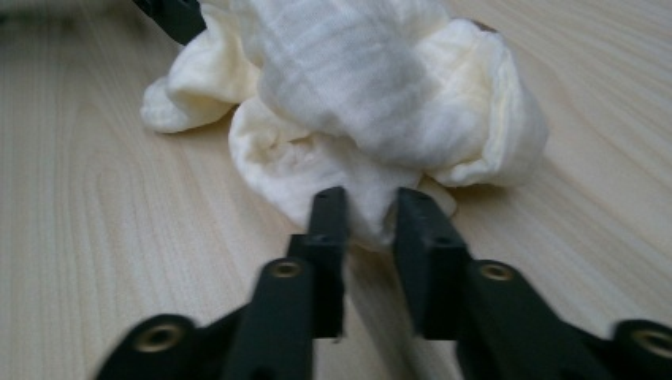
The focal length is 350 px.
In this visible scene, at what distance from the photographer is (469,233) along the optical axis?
0.389ft

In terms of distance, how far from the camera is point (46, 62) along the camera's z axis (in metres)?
0.207

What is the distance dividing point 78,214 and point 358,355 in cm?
12.9

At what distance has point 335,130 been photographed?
86 mm

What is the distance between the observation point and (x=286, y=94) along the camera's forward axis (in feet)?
0.289

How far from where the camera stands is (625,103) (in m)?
0.139

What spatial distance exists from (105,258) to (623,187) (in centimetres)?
19.3

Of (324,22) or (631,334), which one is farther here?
(324,22)

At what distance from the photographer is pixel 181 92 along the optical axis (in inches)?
4.83

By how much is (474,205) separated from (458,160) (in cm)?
4.0

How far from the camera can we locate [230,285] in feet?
0.393

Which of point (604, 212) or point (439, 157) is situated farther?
point (604, 212)

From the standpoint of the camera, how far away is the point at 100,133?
0.551 ft

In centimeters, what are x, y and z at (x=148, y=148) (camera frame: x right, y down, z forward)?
(-8.7, -1.9, 15.9)

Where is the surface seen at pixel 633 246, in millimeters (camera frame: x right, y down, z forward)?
(96, 18, 110)

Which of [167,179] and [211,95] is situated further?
[167,179]

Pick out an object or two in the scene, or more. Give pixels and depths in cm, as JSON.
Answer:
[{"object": "cloth", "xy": [373, 87], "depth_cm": 8.2}]

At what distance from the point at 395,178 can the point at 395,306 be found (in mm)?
44
